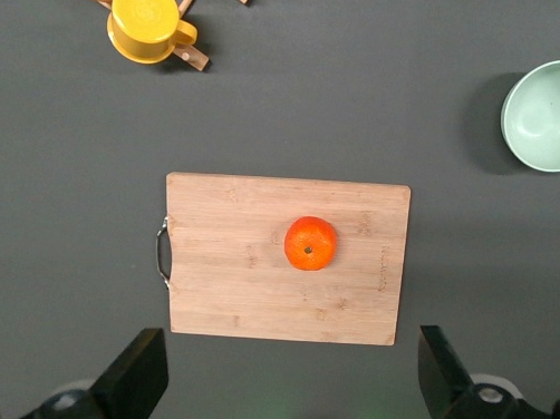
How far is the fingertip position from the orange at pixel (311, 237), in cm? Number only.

38.1

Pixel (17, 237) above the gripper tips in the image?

yes

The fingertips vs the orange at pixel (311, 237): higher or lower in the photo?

lower

